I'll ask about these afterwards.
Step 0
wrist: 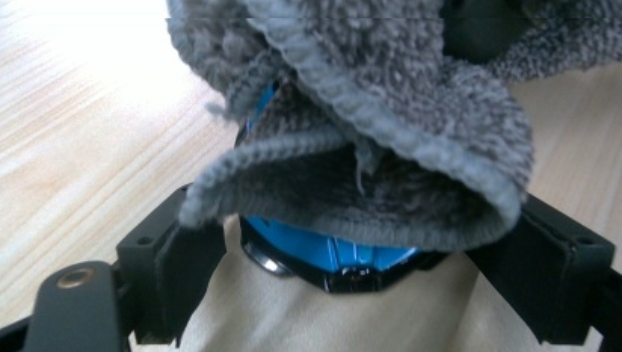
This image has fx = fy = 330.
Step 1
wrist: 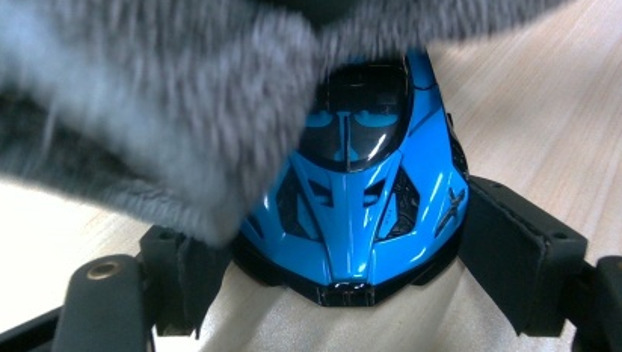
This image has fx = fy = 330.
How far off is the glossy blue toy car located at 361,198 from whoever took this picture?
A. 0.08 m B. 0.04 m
A

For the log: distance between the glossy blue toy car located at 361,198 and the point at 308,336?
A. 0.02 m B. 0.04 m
B

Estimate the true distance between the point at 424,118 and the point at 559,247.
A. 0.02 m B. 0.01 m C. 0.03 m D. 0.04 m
D

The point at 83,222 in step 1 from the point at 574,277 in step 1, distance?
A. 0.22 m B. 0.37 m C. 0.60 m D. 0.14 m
D

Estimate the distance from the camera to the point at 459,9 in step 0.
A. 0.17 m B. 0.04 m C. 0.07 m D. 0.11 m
C

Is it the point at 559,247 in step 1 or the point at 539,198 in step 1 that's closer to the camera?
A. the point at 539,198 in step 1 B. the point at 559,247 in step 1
B

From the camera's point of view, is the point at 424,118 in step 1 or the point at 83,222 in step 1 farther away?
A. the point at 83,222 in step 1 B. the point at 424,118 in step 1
A

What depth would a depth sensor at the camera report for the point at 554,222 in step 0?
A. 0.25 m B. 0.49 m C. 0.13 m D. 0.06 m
D

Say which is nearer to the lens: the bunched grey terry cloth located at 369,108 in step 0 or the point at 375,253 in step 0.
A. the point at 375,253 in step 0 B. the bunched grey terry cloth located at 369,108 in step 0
B

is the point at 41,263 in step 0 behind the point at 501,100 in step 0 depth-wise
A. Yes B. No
A

